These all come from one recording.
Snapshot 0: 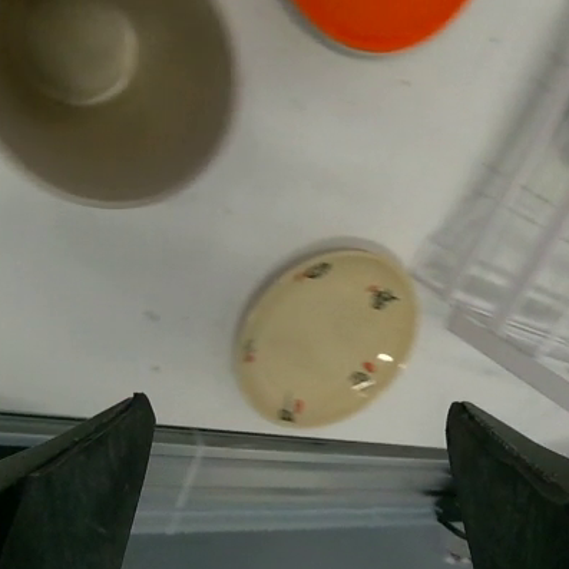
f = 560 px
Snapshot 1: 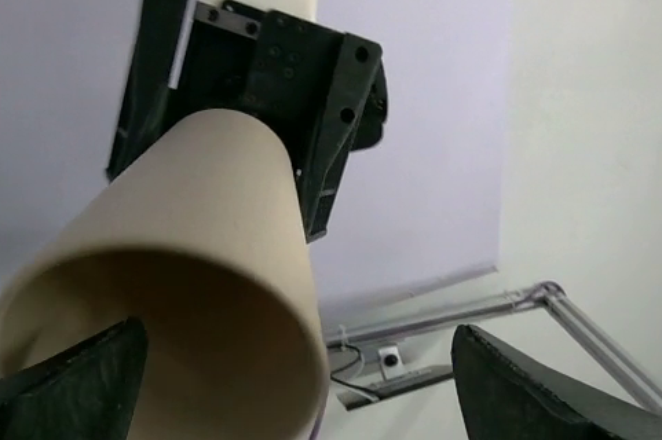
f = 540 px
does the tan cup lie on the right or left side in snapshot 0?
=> Left.
